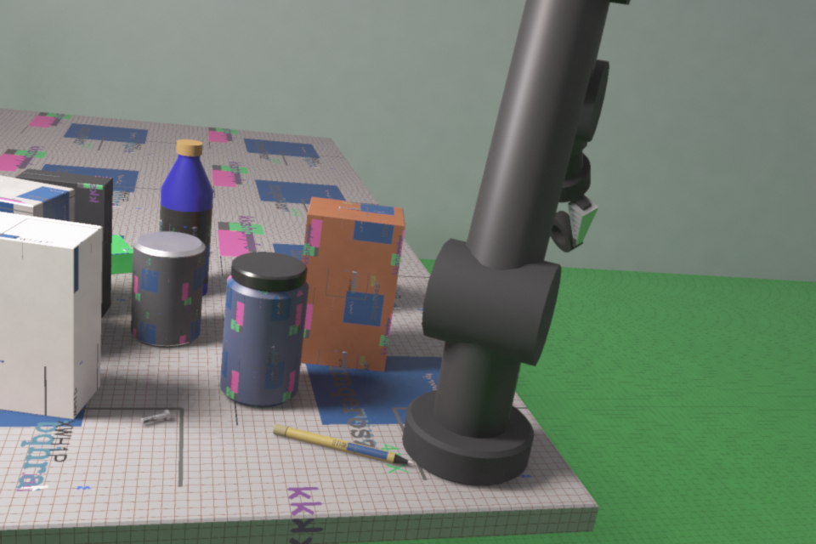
- At what distance from the camera does the can at pixel [167, 289] appear, in inches?
- about 33.6 inches
- Does the camera see the spot at pixel [549, 255] from a shorter distance than the jar at pixel [263, 328]? Write 1 for yes and 0 for no.
- 0
- Where along the depth axis is the spot at pixel [603, 303], counting from the camera, in inches?
- about 146.5 inches
- Figure out whether the spot at pixel [784, 211] or the bolt at pixel [163, 416] is nearer the camera.
- the bolt at pixel [163, 416]
